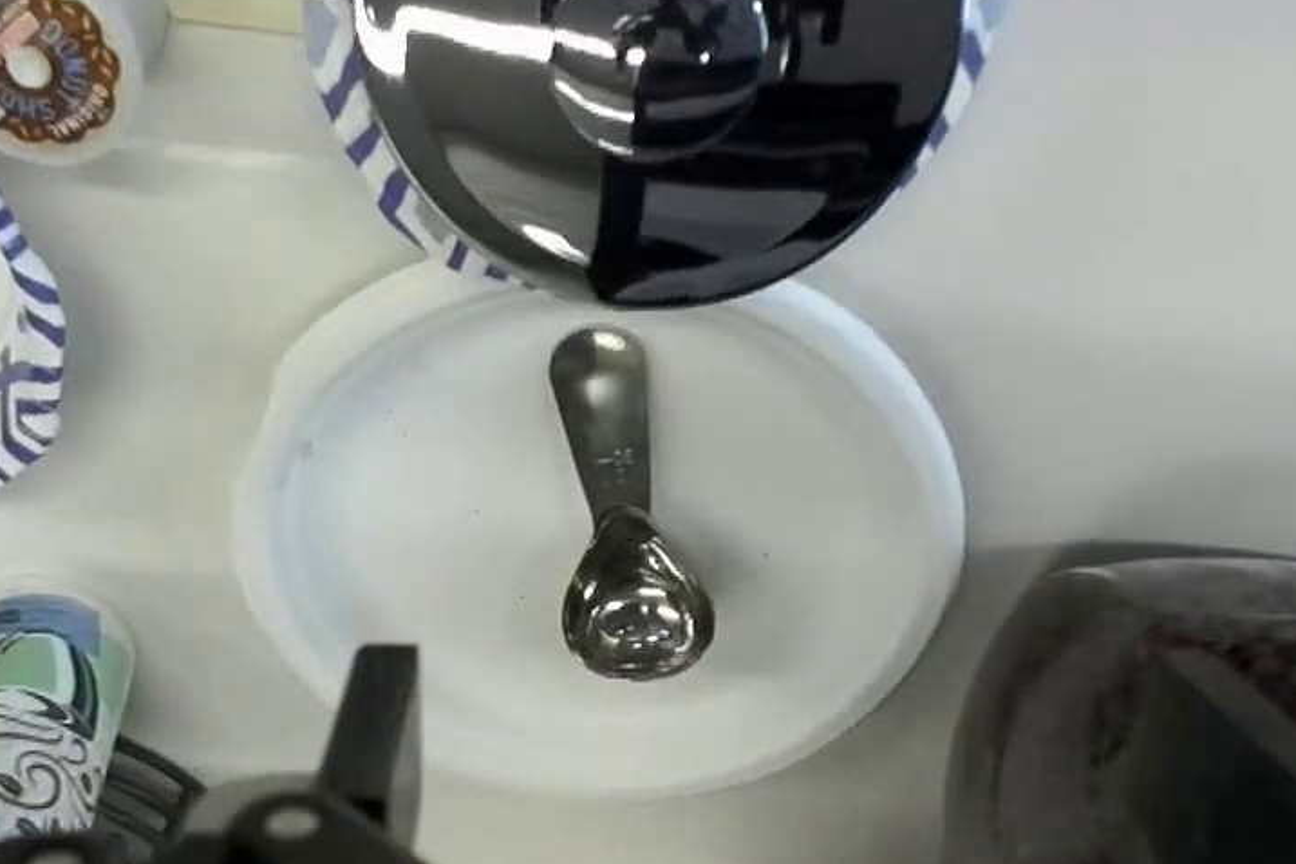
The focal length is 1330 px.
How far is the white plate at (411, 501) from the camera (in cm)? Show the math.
True size ≈ 22.0 cm
Opposite edges: (238, 519), (960, 551)
Size in the image = √((960 - 238)² + (551 - 519)²) = 723 px
Depth = focal length · true size / size in the image = 1330 · 22.0 / 723 = 40.5 cm
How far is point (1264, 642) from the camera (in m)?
0.358
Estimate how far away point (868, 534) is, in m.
0.413
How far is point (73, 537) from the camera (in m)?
0.451
